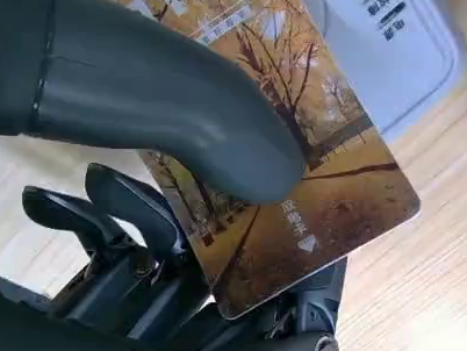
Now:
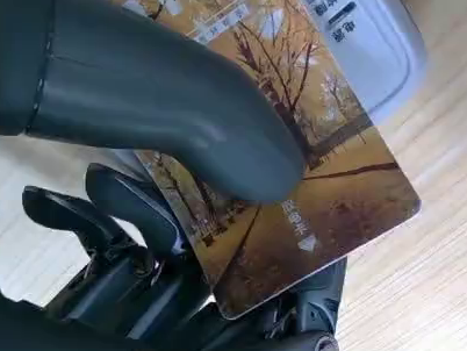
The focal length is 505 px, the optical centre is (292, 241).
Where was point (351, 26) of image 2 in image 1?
[400, 25]
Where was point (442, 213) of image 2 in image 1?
out of view
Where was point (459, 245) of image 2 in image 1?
out of view
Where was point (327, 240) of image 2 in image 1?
moved
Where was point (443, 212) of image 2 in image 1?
out of view
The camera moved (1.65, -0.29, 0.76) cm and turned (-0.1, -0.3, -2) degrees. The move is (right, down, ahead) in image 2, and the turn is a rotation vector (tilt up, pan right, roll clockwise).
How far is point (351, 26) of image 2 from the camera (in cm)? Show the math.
Same point in image 1: (400, 25)
Lens distortion: small
Without the rotation = (400, 25) rotated by (0.1, 0.3, 2) degrees = (410, 28)
Disparity in x = 410 − 351 = 59 px
Pixels from centre = 410 − 292 = 118 px
Depth = (focal length × move right − pixels from centre × move ahead) / disparity = (505 × 1.65 − 118 × 0.76) / 59 = (833.25 − 89.68) / 59 = 743.57 / 59 = 12.6 cm
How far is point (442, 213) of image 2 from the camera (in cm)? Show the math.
Same point in image 1: out of view, so can't triangulate
Depth ≈ 20.1 cm
